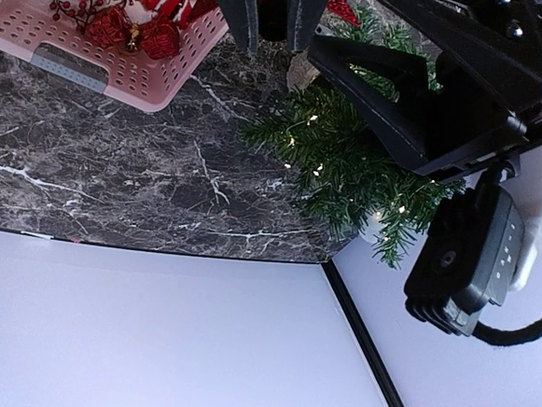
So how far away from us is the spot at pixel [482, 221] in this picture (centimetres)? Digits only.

9.7

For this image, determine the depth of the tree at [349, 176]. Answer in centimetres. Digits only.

28.7

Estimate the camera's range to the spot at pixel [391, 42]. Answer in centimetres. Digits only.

30.1

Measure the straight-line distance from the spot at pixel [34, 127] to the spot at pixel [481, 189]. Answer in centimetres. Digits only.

46.2

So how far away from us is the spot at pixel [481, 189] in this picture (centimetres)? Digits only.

10.9

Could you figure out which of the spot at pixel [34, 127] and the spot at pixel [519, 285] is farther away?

spot at pixel [34, 127]

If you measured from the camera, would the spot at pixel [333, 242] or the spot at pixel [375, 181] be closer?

spot at pixel [375, 181]

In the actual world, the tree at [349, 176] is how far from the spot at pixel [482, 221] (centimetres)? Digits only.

19.2

